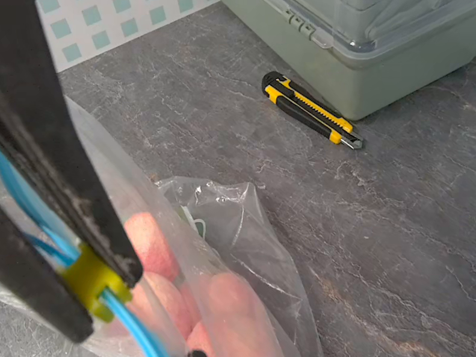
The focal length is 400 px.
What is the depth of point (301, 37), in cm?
50.0
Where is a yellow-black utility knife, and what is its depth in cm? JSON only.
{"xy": [287, 94], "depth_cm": 53.7}
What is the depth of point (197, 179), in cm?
50.0
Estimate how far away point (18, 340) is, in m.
0.42
